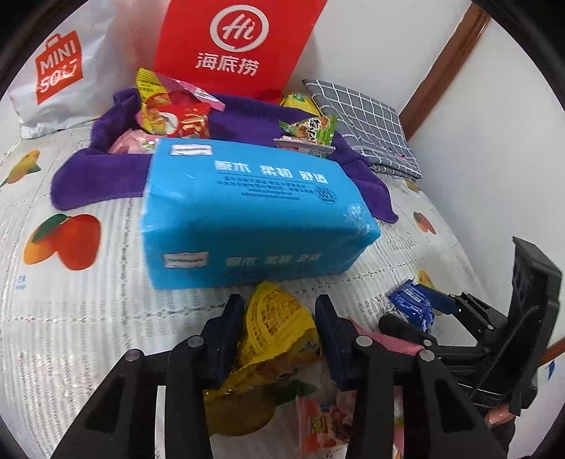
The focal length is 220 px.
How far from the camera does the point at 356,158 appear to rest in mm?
283

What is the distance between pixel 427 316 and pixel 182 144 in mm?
243

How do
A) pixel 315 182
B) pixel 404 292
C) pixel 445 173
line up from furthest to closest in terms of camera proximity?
pixel 445 173 > pixel 404 292 > pixel 315 182

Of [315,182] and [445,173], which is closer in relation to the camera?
[315,182]

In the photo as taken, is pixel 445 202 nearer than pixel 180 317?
No

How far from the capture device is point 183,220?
91 millimetres

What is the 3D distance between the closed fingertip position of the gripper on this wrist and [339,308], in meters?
0.058

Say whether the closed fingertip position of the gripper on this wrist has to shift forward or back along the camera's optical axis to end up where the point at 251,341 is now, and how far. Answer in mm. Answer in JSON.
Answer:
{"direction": "back", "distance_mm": 38}

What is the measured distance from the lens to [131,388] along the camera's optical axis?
0.047 m

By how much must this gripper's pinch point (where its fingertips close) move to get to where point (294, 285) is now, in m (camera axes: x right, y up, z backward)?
(0.013, 0.005, -0.027)

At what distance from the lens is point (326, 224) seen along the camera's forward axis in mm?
123

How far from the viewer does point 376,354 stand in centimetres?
6.6

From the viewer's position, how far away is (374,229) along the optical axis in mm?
143

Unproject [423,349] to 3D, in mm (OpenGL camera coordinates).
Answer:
(59, -42, -66)

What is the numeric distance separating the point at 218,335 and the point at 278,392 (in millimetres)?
60

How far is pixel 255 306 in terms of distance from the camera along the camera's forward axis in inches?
4.31

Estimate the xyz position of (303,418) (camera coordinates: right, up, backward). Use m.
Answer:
(0.014, -0.095, -0.091)

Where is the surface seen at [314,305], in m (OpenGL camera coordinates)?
(0.026, -0.044, -0.153)

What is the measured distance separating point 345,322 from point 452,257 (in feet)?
1.197

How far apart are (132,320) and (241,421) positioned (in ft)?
0.277

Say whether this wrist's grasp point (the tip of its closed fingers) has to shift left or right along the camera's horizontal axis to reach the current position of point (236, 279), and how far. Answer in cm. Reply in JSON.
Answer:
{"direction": "left", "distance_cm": 2.6}

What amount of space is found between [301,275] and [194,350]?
0.101 meters

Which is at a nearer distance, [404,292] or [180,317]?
[180,317]

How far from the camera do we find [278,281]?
15.4cm

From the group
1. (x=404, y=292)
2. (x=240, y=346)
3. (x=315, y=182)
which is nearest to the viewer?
(x=240, y=346)

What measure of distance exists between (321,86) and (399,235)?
0.346m

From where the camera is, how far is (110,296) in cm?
10.3
